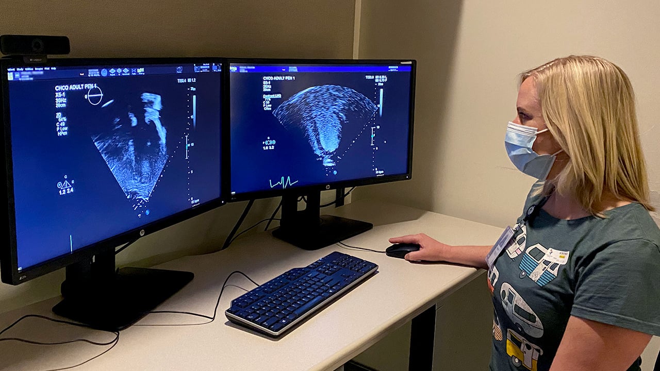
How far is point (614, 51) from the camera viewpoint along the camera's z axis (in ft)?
5.64

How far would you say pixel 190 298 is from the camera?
1.34m

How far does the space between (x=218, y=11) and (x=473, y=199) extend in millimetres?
1084

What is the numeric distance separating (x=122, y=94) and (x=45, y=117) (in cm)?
19

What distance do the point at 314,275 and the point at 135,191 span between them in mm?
469

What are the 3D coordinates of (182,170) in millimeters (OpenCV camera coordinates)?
(-354, -37, 1383)

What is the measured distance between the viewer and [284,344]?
1.15 metres

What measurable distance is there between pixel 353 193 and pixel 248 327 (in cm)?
122

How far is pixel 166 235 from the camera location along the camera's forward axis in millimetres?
1586

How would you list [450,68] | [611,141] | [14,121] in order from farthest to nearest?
1. [450,68]
2. [611,141]
3. [14,121]

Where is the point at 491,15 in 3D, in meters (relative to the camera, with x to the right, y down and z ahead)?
(0.54, -0.57, 1.92)

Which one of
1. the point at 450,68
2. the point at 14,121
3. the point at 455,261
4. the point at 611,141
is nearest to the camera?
the point at 14,121

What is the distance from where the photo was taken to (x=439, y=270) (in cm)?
157

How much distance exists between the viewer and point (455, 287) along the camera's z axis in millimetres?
1497

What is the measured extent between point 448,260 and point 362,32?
1.05 meters

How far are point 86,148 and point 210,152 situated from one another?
1.32 feet

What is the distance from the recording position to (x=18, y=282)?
1.01 metres

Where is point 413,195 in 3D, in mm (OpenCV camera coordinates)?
(322, 37, 2215)

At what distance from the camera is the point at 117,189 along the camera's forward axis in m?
1.20

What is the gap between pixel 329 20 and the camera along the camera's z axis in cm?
206

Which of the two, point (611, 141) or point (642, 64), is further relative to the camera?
point (642, 64)

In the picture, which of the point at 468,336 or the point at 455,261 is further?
the point at 468,336
